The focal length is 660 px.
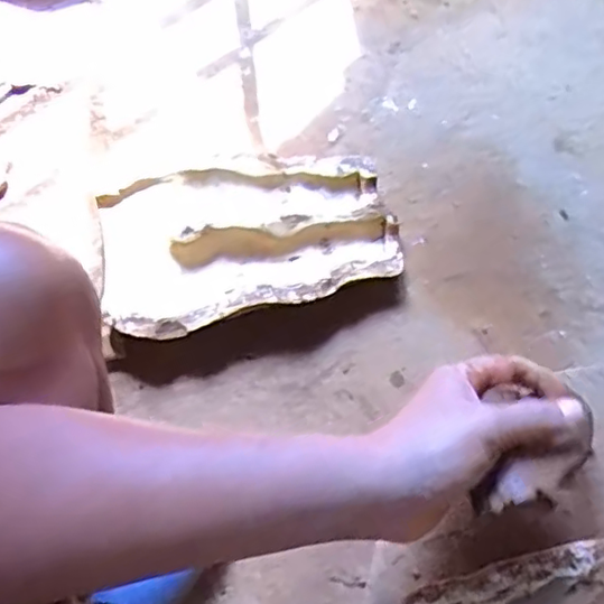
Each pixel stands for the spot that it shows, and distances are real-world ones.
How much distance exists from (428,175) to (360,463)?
23.25 inches

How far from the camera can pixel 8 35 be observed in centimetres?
92.2

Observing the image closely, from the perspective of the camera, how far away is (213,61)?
3.032ft

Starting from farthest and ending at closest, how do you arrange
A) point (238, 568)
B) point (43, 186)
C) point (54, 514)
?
point (43, 186) → point (238, 568) → point (54, 514)

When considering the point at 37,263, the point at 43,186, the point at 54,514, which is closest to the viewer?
the point at 54,514

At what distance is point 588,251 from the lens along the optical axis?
2.716 feet

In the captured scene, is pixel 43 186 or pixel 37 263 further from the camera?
pixel 43 186

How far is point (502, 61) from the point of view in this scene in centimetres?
92.0

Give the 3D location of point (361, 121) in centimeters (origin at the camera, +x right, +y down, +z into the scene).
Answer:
(8.2, -25.0, 88.6)

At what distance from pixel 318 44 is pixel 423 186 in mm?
262

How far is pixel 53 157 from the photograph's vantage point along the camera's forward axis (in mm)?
887

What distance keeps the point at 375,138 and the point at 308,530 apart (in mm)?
634

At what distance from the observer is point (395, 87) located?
2.951 feet

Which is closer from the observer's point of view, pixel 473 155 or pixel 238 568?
pixel 238 568

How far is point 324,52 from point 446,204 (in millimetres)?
283

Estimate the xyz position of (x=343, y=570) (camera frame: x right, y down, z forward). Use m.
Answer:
(0.046, 0.284, 0.728)

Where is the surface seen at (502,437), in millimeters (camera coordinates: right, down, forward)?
(111, 74, 365)

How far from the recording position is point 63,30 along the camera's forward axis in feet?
3.032

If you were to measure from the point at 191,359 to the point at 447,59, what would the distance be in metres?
0.553

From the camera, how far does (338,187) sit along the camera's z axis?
2.691ft

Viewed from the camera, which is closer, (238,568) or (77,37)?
(238,568)

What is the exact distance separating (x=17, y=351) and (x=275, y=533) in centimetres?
16.6

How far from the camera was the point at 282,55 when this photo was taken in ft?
3.004
